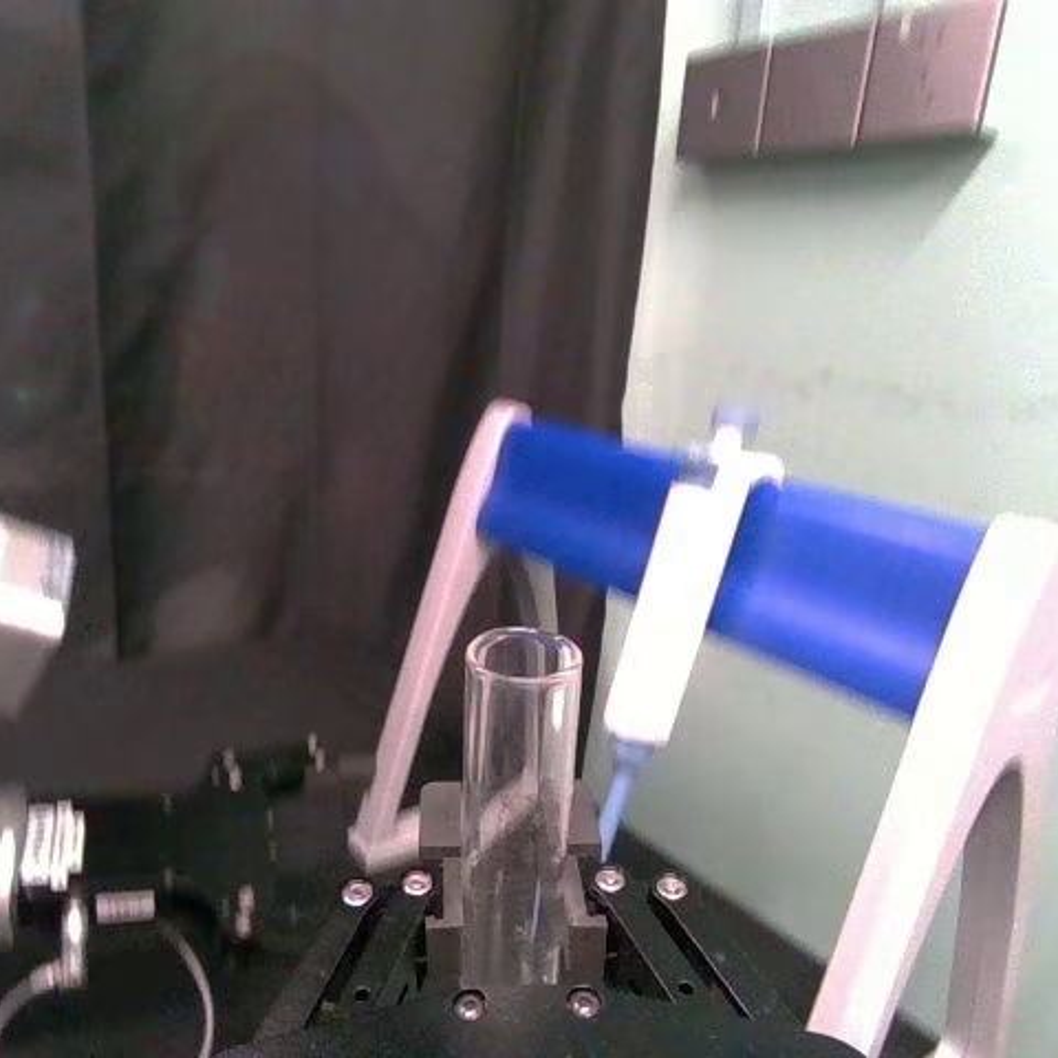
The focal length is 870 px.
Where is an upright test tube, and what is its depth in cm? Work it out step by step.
Position in the image: (512, 805)
Endpoints: (460, 808), (568, 812)
Size in the image = sqrt((568 - 460)**2 + (812 - 808)**2) = 108 px
Actual size ~ 1.7 cm
Depth = focal length * actual size / size in the image = 870 * 1.7 / 108 = 13.7 cm
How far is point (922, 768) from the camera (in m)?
0.28
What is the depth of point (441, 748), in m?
0.67
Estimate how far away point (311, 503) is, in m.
0.82
